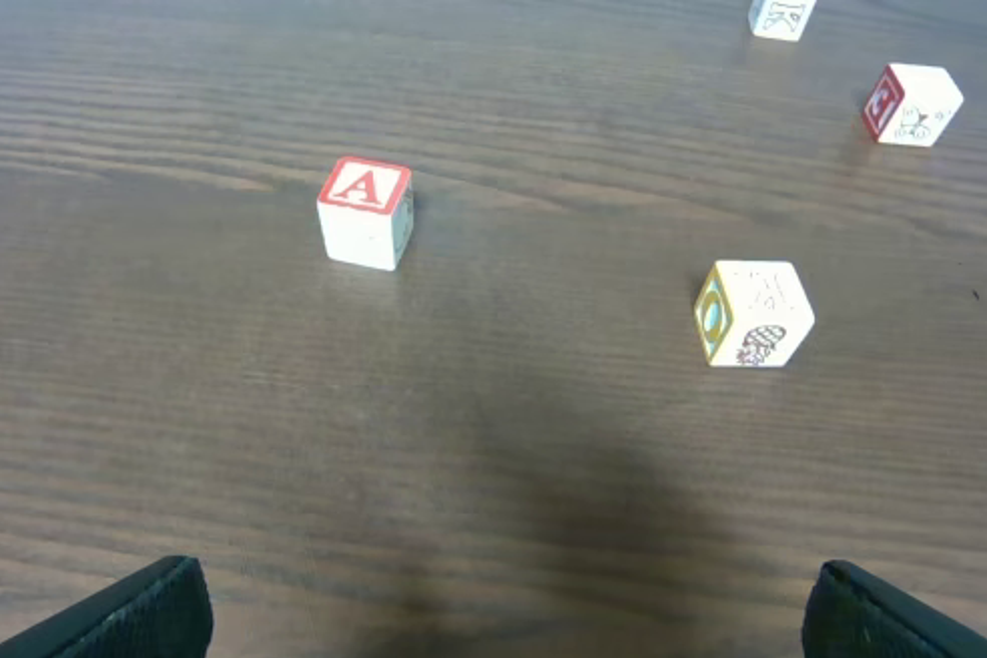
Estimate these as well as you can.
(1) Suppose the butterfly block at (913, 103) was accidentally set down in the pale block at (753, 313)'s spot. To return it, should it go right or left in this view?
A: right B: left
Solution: A: right
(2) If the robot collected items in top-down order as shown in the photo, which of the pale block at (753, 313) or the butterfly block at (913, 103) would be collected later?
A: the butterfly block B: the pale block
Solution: B: the pale block
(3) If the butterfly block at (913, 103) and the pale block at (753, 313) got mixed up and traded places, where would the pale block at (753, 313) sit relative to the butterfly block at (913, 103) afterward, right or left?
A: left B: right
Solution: B: right
